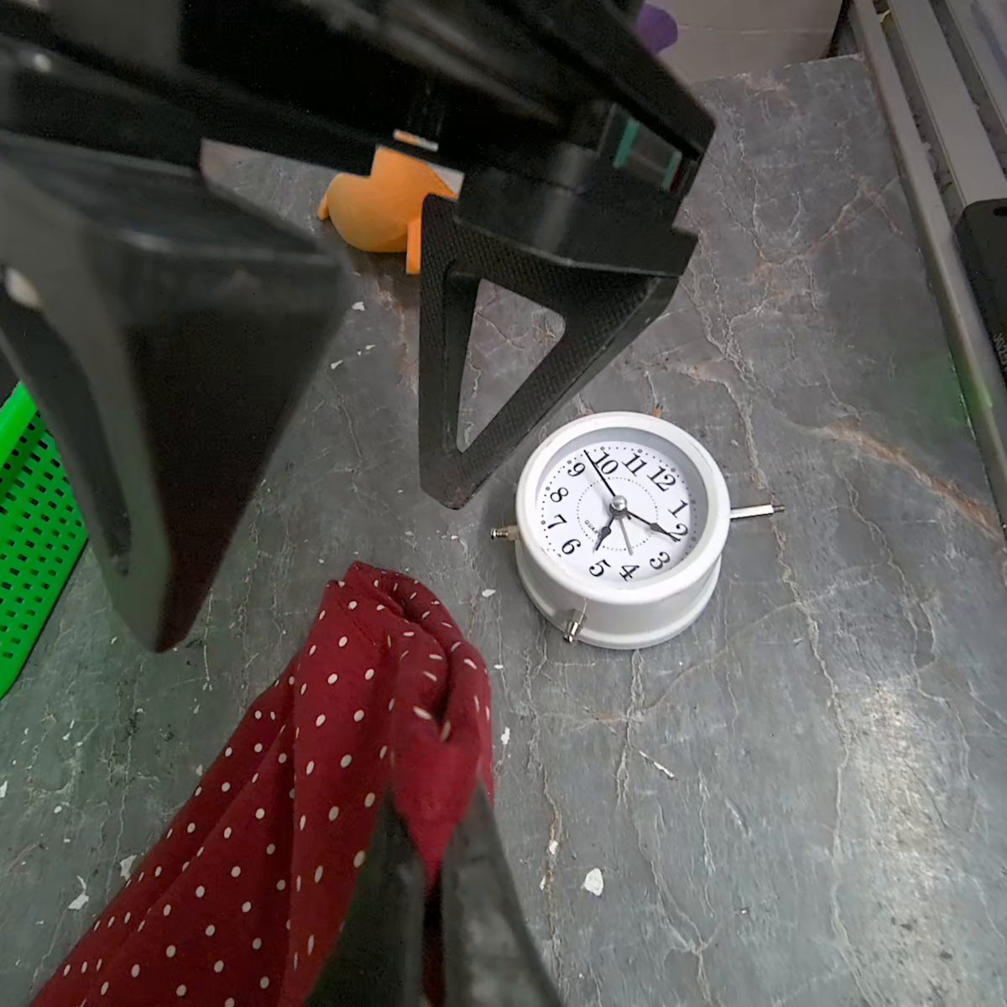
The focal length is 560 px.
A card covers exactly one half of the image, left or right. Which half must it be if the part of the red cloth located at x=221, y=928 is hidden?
left
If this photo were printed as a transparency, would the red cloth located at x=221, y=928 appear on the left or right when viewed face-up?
left
